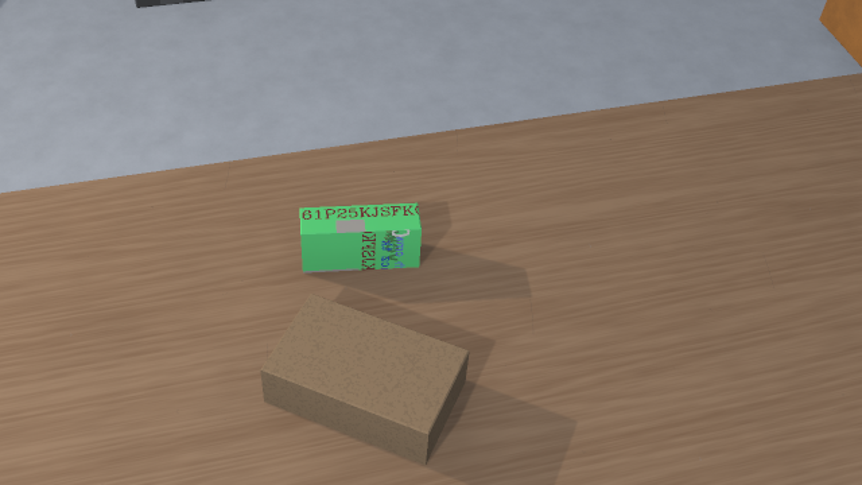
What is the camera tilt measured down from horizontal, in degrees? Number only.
47

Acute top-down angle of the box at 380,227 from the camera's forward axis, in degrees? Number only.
80

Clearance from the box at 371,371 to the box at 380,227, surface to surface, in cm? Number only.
4.3

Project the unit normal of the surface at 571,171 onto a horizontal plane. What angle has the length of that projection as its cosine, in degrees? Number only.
90

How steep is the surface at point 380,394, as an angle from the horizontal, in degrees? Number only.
0

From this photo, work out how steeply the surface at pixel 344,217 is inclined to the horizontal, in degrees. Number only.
0

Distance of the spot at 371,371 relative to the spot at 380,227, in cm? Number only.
10.4

